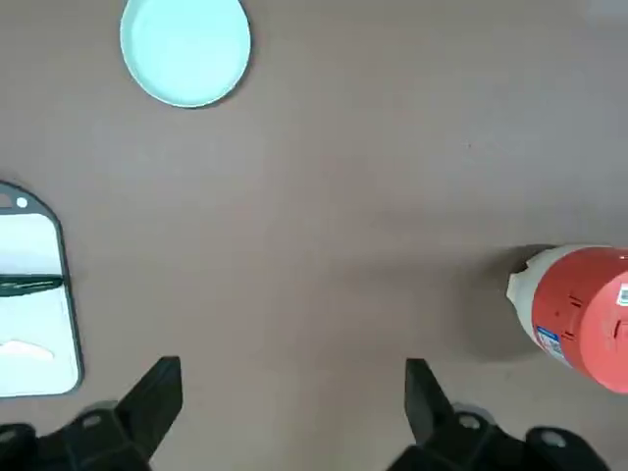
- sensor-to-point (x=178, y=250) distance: 61 centimetres
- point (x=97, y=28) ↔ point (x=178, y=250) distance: 34 centimetres
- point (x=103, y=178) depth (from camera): 59 centimetres
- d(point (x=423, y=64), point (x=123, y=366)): 68 centimetres
